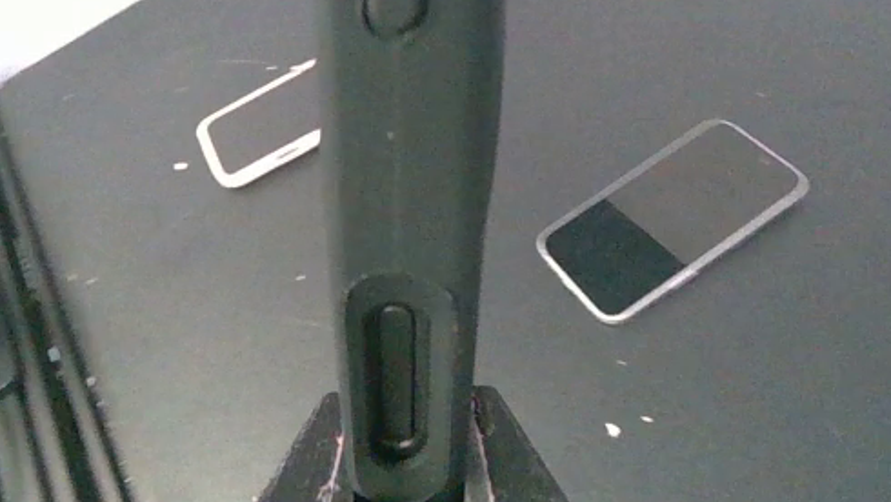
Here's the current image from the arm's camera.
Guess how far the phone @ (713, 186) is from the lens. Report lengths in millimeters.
420

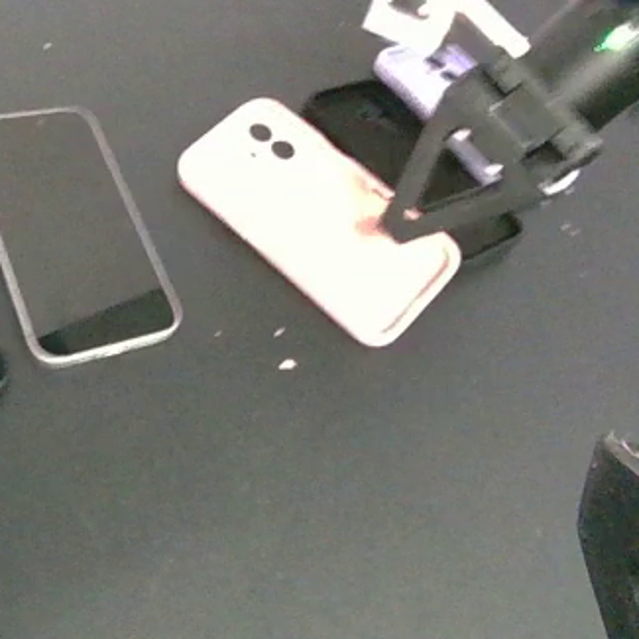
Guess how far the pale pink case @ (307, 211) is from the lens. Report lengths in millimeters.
434

